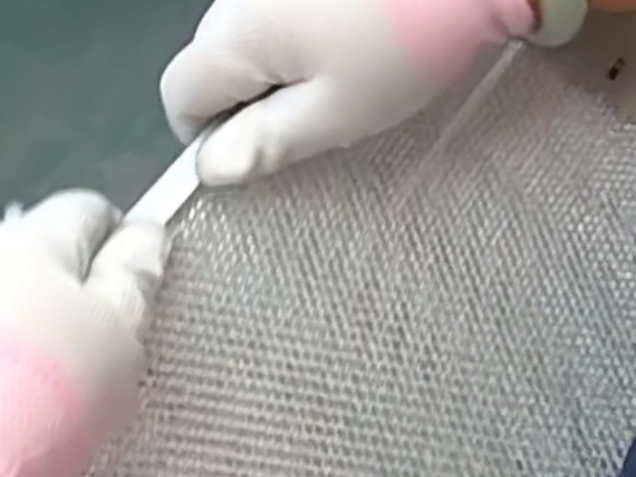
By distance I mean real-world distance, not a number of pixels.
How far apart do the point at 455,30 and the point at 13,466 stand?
6.98 inches

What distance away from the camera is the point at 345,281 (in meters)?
0.36

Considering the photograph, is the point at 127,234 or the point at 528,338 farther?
the point at 528,338

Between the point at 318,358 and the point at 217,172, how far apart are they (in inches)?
3.82

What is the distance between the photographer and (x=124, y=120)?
0.60 meters

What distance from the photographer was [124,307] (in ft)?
0.86

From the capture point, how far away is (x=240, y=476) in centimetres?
34.1

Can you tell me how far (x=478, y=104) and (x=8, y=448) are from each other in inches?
8.68

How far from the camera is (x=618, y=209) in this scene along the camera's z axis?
357 mm

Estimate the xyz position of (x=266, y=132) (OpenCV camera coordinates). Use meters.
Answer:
(-0.017, -0.036, 0.295)

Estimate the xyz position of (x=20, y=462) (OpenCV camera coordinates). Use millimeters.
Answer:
(-70, 52, 218)

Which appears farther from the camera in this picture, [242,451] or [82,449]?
[242,451]

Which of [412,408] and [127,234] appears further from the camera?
[412,408]

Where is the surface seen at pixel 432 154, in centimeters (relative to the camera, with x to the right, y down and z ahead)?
(4.7, -3.5, 36.0)

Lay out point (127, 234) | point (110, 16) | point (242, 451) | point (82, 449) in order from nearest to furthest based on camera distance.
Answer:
point (82, 449) → point (127, 234) → point (242, 451) → point (110, 16)

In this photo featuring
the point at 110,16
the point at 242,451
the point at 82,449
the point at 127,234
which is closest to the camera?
the point at 82,449

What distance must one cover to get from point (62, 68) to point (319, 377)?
0.33 meters

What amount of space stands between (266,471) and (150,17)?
0.34m

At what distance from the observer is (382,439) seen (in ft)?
1.18

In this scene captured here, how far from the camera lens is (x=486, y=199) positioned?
0.36 m

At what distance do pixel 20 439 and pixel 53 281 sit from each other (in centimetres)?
4.7

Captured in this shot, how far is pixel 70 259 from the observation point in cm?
26.5

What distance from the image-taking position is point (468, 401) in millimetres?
365
